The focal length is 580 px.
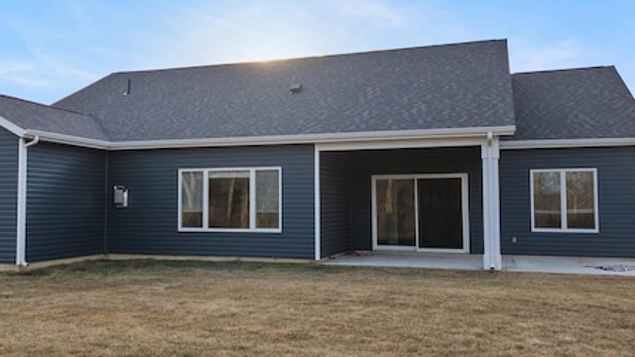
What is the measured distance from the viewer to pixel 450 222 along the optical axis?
1378 cm

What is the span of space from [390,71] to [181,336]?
33.4 ft

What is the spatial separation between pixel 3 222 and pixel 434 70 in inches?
383

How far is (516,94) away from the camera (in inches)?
571

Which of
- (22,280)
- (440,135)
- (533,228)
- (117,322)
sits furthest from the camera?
(533,228)

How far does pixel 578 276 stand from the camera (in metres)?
9.79

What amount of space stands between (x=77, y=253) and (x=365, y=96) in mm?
6952

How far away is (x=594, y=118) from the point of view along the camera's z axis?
13104 mm

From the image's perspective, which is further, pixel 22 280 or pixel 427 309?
pixel 22 280

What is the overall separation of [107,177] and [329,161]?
16.0 feet

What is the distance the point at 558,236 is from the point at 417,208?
298 cm

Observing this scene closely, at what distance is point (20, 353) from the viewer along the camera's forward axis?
457 centimetres

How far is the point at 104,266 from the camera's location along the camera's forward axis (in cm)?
1098

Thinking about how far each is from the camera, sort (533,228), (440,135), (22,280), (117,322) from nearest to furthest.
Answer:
(117,322) → (22,280) → (440,135) → (533,228)

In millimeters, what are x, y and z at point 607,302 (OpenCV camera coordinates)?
(3447, 1481, 7352)

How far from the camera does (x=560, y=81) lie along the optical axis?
586 inches

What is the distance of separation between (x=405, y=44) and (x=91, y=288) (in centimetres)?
1070

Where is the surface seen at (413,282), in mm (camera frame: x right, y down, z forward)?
(1419, 1549, 8893)

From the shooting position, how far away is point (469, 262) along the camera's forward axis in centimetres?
1170

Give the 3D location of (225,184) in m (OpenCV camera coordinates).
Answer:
(-1.90, 0.12, 11.96)

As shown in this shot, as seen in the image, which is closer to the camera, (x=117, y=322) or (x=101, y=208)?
(x=117, y=322)

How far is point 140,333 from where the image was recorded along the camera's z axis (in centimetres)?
531
